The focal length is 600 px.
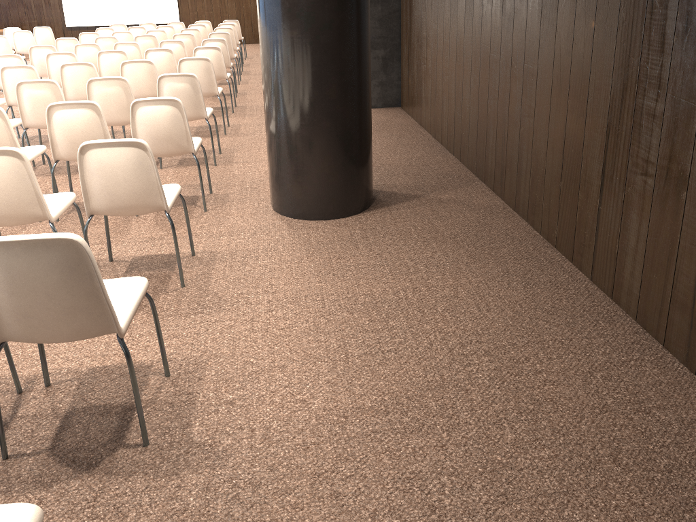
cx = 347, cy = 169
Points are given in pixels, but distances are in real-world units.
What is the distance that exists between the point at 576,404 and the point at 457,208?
85.2 inches

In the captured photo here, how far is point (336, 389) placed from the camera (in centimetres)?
250

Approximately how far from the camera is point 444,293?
127 inches

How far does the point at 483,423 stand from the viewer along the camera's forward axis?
7.50ft

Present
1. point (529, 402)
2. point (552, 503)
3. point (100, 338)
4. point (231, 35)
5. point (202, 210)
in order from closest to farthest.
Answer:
1. point (552, 503)
2. point (529, 402)
3. point (100, 338)
4. point (202, 210)
5. point (231, 35)

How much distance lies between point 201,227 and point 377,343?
6.18 ft

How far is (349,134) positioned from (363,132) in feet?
0.47

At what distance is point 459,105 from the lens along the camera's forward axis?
5.49 m

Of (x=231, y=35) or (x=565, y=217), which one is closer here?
(x=565, y=217)

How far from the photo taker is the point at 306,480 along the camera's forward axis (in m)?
2.05

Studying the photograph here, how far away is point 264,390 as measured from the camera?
8.23 ft

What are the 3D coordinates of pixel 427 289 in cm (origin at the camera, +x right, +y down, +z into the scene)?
(44, 67, 329)

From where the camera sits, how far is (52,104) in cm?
410

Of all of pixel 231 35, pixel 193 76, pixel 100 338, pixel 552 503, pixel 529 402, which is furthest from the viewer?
pixel 231 35

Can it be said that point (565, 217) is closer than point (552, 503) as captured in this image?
No

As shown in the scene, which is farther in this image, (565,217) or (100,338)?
(565,217)

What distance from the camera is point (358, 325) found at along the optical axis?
2.97 meters

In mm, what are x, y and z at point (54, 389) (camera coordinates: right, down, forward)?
(-1260, 944, 2554)

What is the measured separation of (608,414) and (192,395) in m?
1.67

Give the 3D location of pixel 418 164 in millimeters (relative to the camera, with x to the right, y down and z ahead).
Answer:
(651, -39, 5509)

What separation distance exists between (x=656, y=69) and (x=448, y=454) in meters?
1.85

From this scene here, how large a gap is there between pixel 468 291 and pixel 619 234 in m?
0.83

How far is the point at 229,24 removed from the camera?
12148 mm
